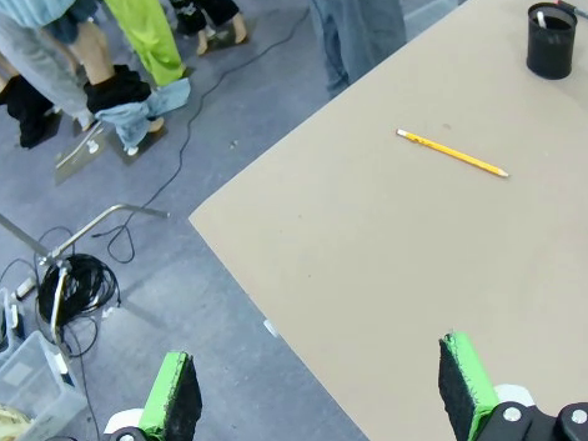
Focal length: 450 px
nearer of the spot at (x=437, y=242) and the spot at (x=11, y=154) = The spot at (x=437, y=242).
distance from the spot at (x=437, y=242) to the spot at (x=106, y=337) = 158 centimeters.
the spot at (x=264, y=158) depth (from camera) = 70 centimeters.
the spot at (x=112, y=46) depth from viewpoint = 308 centimeters.
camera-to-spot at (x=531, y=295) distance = 47 centimeters.
